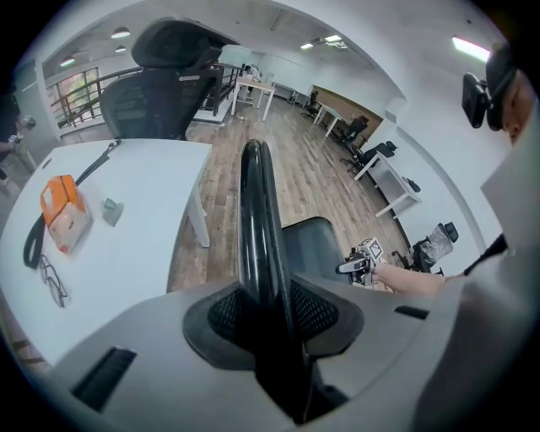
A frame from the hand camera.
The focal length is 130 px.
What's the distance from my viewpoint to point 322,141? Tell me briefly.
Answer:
Depth: 309 cm.
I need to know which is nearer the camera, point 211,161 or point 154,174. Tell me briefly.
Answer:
Point 154,174 is nearer the lens.
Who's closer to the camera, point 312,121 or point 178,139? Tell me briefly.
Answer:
Point 178,139 is nearer the lens.
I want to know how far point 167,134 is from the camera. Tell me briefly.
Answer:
I'd estimate 48 cm.
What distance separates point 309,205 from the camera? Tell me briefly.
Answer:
About 148 cm from the camera.
